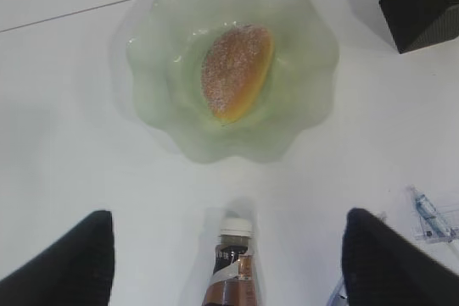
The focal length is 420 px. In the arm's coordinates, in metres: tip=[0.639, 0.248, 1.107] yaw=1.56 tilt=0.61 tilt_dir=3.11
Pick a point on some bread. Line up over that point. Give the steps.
Bread: at (237, 70)
Going straight down, the gripper lands at: (219, 235)
Gap right in the image ~ 0.015 m
Gap up in the image ~ 0.158 m
Image right, in the arm's axes = (cos(yaw), sin(yaw)) = (cos(1.56), sin(1.56)) = (0.011, 1.000)
Image up, in the arm's axes = (-sin(yaw), cos(yaw)) = (-1.000, 0.011)
Move = gap right * image right + gap up * image up = 0.015 * (0.011, 1.000) + 0.158 * (-1.000, 0.011) = (-0.158, 0.017) m
Target = tip + move = (0.639, 0.248) + (-0.158, 0.017) = (0.481, 0.265) m
Distance to move = sqrt((-0.158)**2 + 0.017**2) = 0.159 m
Lined up already (within 0.02 m)? 0.159 >= 0.02, so no
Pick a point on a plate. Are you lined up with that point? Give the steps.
Plate: at (305, 102)
Going straight down, the gripper lands at: (219, 235)
Gap right in the image ~ 0.091 m
Gap up in the image ~ 0.140 m
Image right, in the arm's axes = (cos(yaw), sin(yaw)) = (cos(1.56), sin(1.56)) = (0.011, 1.000)
Image up, in the arm's axes = (-sin(yaw), cos(yaw)) = (-1.000, 0.011)
Move = gap right * image right + gap up * image up = 0.091 * (0.011, 1.000) + 0.140 * (-1.000, 0.011) = (-0.139, 0.093) m
Target = tip + move = (0.639, 0.248) + (-0.139, 0.093) = (0.500, 0.341) m
Distance to move = sqrt((-0.139)**2 + 0.093**2) = 0.167 m
Lined up (within 0.02 m)? 0.167 >= 0.02, so no
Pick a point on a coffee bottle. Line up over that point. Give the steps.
Coffee bottle: at (229, 297)
Going straight down, the gripper lands at: (219, 235)
Gap right in the image ~ 0.010 m
Gap up in the image ~ -0.054 m
Image right, in the arm's axes = (cos(yaw), sin(yaw)) = (cos(1.56), sin(1.56)) = (0.011, 1.000)
Image up, in the arm's axes = (-sin(yaw), cos(yaw)) = (-1.000, 0.011)
Move = gap right * image right + gap up * image up = 0.010 * (0.011, 1.000) + (-0.054) * (-1.000, 0.011) = (0.054, 0.009) m
Target = tip + move = (0.639, 0.248) + (0.054, 0.009) = (0.693, 0.257) m
Distance to move = sqrt(0.054**2 + 0.009**2) = 0.055 m
Lined up already (within 0.02 m)? 0.055 >= 0.02, so no
